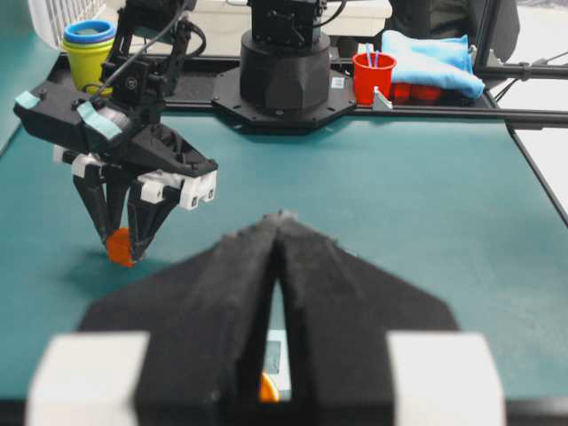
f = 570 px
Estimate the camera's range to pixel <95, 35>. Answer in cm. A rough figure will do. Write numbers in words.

seventy-nine centimetres

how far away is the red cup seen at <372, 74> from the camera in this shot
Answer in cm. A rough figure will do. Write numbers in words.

eighty centimetres

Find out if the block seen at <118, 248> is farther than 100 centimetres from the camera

no

